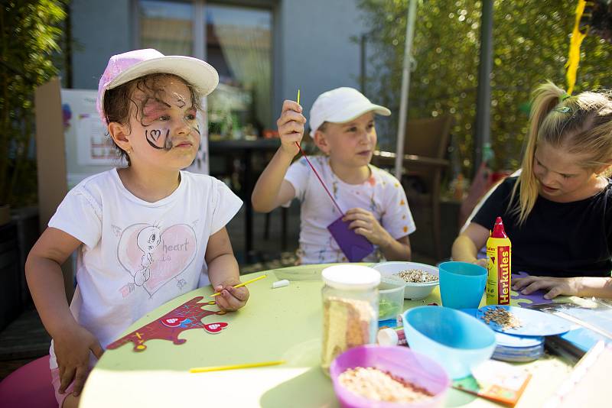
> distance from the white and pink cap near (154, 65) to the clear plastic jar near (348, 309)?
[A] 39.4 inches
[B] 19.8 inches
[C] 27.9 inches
C
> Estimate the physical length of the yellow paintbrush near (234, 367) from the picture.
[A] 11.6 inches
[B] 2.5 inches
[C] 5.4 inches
C
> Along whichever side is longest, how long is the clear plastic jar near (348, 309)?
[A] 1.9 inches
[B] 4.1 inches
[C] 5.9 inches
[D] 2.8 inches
C
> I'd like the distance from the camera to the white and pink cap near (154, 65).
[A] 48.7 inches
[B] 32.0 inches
A
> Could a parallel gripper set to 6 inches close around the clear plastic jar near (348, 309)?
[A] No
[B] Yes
B
